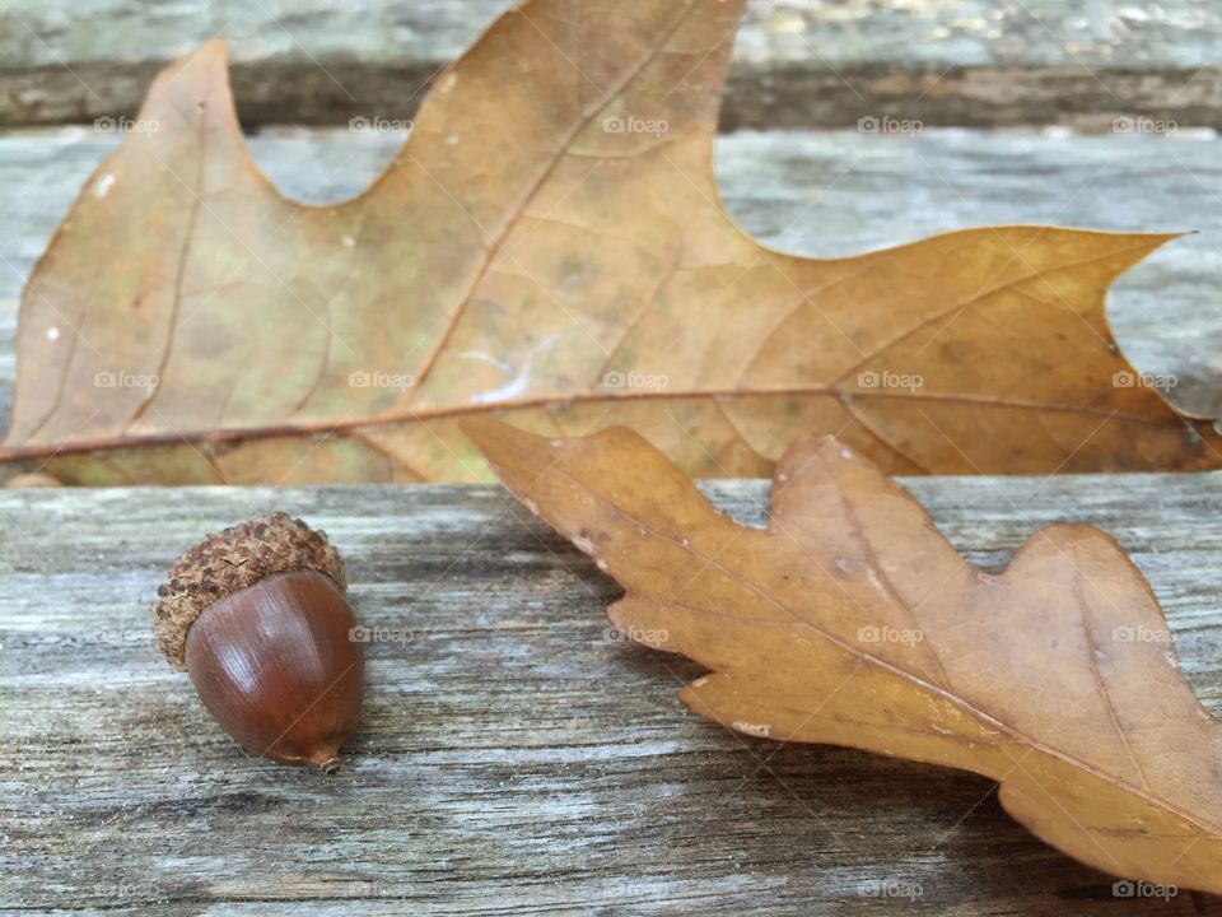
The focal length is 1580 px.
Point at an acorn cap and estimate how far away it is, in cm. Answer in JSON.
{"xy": [234, 571], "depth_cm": 12.9}
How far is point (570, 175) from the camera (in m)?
0.154
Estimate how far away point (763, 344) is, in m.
0.152
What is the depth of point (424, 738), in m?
0.126
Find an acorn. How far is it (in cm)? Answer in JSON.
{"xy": [267, 638], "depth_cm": 12.5}
